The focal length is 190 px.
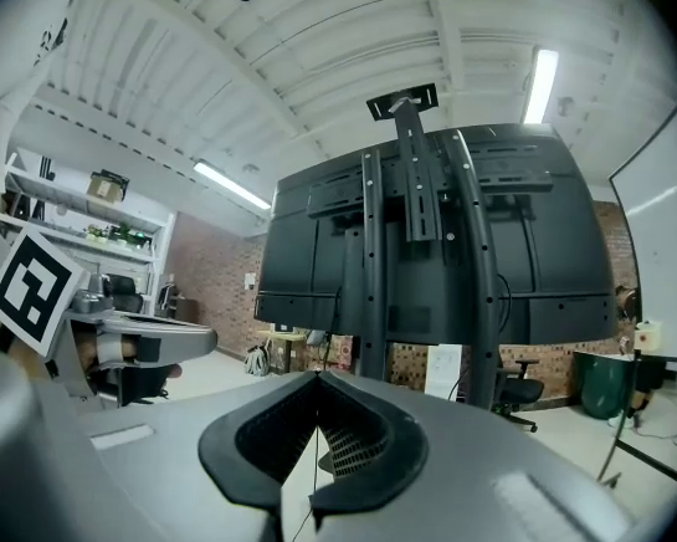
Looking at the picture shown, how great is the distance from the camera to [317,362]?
199.7 centimetres

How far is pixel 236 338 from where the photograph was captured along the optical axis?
10.235 ft

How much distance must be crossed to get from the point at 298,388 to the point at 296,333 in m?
2.228

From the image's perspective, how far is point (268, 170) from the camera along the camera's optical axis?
214.9cm

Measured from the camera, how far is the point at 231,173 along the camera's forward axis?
2.310m

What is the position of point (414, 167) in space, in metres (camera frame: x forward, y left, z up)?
(0.434, -0.195, 0.262)

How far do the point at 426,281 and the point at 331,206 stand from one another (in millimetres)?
324

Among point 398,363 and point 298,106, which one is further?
point 398,363

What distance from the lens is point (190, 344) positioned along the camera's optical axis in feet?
0.398

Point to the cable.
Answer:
(317, 471)

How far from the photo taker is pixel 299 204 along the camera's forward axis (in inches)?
28.16

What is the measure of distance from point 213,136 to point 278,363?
127.35 inches

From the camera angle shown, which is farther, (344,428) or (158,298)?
(158,298)

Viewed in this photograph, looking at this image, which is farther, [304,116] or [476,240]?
[304,116]

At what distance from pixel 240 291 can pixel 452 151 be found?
12.292 feet

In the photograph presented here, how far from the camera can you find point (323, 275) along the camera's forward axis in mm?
584

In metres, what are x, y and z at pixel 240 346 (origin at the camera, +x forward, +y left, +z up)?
(3.038, 1.812, -1.402)

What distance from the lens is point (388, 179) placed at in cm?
46.3
